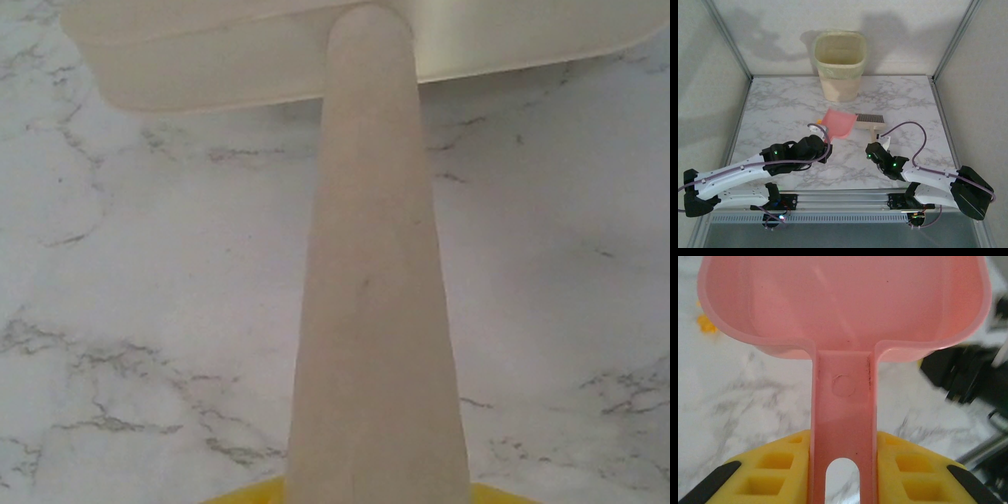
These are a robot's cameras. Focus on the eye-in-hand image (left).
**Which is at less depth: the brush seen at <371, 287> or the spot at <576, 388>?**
the brush seen at <371, 287>

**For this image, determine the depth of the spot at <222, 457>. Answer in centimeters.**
17.4 cm

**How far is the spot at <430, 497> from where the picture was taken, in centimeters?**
7.0 cm

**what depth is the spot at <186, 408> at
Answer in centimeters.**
18.4 cm

